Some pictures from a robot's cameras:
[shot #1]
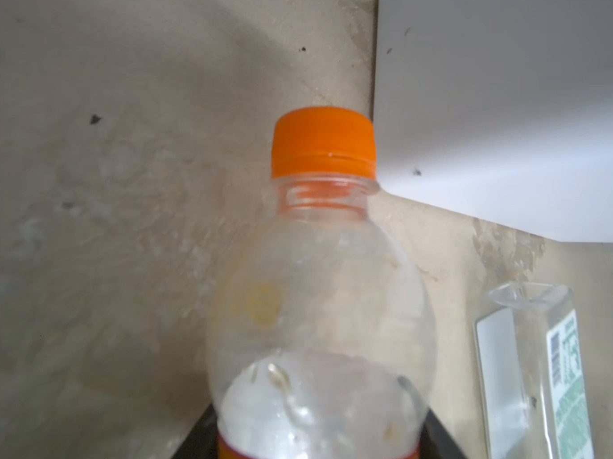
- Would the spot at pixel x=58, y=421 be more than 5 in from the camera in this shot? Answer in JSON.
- {"estimate": false}
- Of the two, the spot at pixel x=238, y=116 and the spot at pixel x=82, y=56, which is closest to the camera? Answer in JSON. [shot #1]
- {"estimate": "spot at pixel x=82, y=56"}
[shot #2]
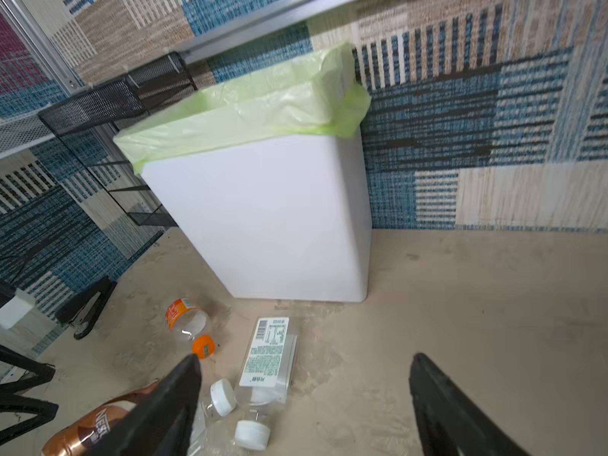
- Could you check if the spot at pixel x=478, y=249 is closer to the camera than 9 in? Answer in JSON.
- {"estimate": false}
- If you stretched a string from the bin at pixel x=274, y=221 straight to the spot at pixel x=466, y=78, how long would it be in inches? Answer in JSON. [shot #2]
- {"estimate_in": 12.8}
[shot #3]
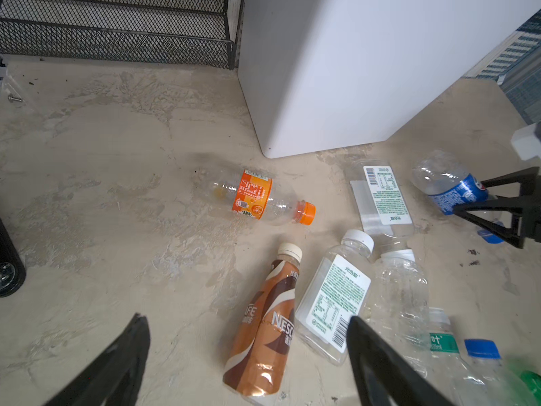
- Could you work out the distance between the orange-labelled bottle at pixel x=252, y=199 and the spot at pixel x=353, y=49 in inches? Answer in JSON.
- {"estimate_in": 7.3}
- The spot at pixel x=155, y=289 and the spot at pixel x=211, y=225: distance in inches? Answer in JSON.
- {"estimate_in": 4.1}
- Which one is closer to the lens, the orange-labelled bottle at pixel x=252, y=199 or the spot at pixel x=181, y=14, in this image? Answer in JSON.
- {"estimate": "orange-labelled bottle at pixel x=252, y=199"}
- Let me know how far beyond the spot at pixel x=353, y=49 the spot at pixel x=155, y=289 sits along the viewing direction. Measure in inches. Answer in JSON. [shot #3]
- {"estimate_in": 1.6}
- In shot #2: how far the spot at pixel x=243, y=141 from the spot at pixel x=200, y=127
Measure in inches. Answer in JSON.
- {"estimate_in": 1.9}
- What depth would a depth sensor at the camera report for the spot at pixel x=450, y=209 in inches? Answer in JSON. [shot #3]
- {"estimate_in": 15.4}
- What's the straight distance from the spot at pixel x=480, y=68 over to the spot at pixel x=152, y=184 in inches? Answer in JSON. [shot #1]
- {"estimate_in": 4.7}
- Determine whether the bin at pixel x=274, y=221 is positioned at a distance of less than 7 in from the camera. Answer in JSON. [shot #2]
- {"estimate": false}
